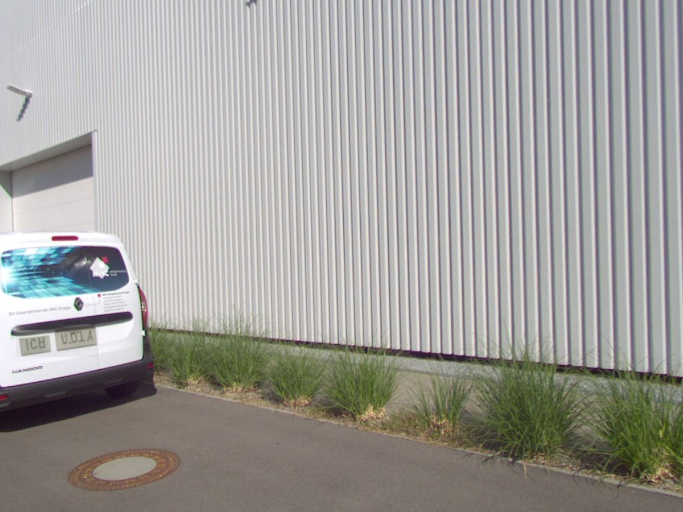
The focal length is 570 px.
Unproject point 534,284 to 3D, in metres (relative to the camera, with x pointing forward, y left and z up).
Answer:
(6.45, -2.10, -0.31)

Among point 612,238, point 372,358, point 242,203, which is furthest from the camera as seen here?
point 242,203

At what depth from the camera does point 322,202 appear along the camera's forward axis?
826cm

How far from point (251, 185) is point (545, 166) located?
461cm

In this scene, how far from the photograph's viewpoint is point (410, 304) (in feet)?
24.4

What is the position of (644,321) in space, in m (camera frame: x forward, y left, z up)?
(5.81, -2.92, -0.63)

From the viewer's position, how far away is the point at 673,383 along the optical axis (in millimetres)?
5749

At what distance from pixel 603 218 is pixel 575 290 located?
2.54 ft

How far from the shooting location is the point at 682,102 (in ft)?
18.5

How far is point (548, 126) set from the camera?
250 inches

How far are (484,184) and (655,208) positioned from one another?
1741 mm

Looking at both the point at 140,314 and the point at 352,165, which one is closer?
the point at 140,314

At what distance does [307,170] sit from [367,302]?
2159 millimetres

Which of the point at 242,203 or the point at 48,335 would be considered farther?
the point at 242,203

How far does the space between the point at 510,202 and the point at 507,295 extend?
103 cm

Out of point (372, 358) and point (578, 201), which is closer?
point (578, 201)

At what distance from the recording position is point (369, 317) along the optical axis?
7.81m

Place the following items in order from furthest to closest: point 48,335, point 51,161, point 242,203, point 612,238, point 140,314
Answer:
point 51,161
point 242,203
point 612,238
point 140,314
point 48,335

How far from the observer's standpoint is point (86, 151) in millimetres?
13863

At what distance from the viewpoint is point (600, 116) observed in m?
6.10

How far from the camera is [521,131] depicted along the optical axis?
6.54m

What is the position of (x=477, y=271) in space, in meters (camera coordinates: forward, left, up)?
(6.89, -1.60, -0.18)

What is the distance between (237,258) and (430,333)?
371 cm
